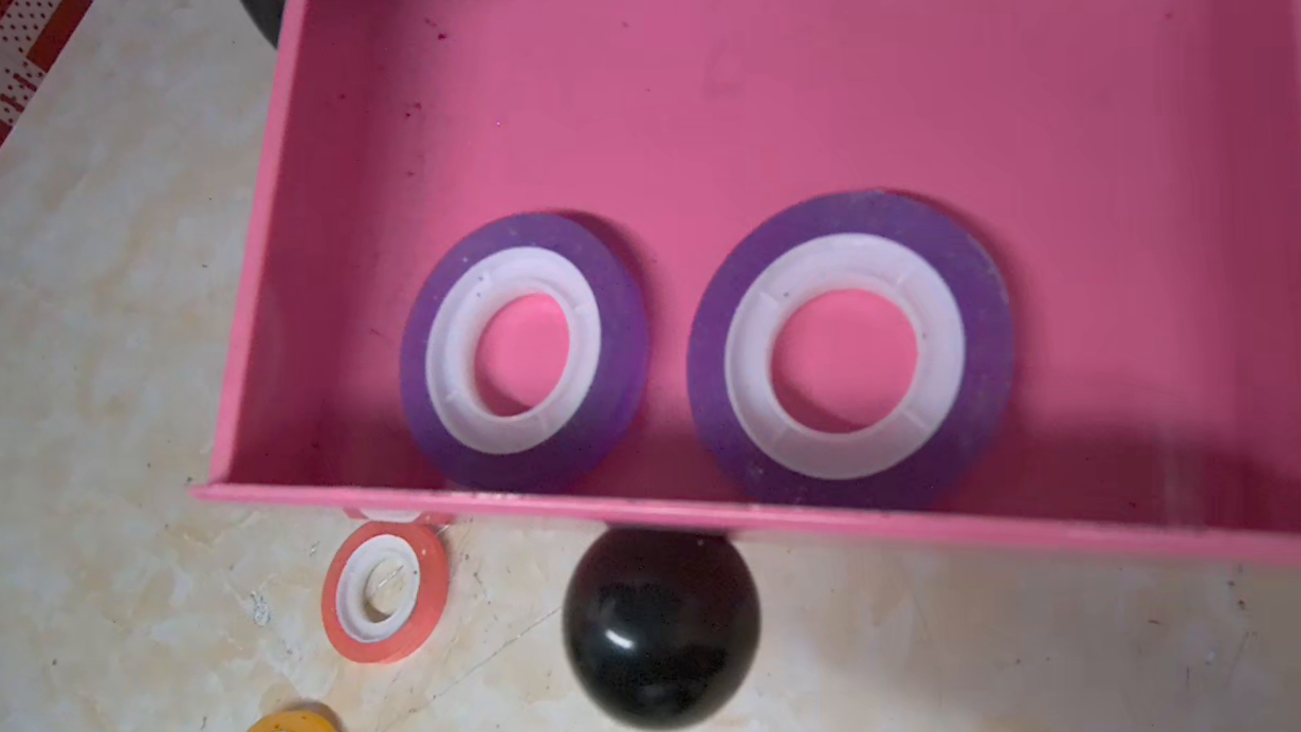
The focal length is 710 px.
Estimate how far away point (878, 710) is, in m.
0.225
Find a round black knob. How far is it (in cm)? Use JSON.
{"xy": [660, 597], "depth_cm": 10.7}
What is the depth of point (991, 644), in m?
0.222
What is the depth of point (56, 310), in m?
0.425
